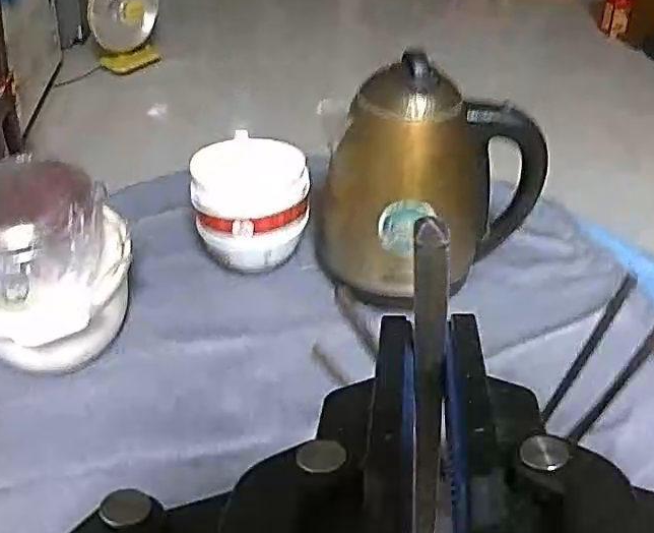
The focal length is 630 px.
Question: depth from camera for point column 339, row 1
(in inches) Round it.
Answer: Somewhere near 129 inches.

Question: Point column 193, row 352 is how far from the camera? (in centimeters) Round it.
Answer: Approximately 57 centimeters.

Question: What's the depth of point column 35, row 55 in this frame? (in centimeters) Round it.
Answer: I'd estimate 214 centimeters.

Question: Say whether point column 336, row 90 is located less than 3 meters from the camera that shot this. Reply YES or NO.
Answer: YES

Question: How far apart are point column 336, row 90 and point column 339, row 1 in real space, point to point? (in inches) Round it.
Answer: ~47 inches

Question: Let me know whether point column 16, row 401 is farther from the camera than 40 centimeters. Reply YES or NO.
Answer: YES

